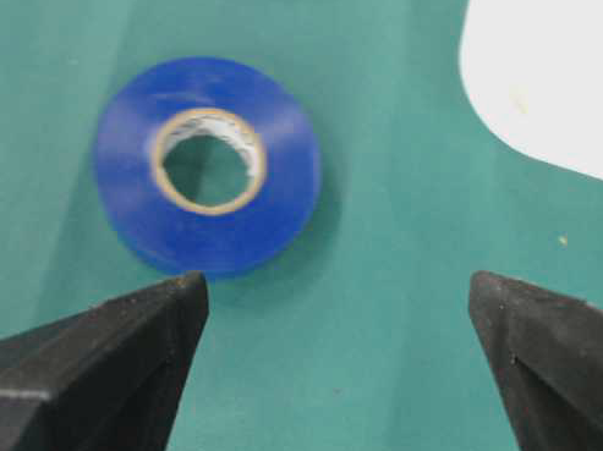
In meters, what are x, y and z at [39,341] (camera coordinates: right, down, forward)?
(-0.035, 0.016, 0.107)

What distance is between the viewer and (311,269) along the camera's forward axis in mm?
281

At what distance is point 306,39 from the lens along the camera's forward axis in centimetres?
30.4

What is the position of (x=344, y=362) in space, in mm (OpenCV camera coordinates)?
(15, 48, 275)

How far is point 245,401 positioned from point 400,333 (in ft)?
0.20

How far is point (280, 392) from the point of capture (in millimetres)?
268

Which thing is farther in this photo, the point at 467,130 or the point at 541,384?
the point at 467,130

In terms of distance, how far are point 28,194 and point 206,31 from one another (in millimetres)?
88

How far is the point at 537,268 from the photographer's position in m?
0.30

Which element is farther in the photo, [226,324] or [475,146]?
[475,146]

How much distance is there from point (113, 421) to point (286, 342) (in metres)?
0.15

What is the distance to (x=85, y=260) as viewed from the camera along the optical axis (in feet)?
0.88

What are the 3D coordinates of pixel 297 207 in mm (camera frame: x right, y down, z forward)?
(-1, -6, 268)

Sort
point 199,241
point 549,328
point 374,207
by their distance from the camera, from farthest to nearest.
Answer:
point 374,207 > point 199,241 > point 549,328

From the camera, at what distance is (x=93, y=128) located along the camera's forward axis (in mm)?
279

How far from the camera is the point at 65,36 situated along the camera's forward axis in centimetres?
28.6

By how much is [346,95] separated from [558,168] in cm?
8.8

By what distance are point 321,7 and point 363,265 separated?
0.10m

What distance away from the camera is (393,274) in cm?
28.7

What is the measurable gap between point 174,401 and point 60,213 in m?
0.15

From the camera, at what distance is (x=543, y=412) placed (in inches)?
4.88

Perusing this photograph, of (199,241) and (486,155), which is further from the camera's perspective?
(486,155)

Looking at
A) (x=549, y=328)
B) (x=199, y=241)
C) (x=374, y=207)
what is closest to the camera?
(x=549, y=328)
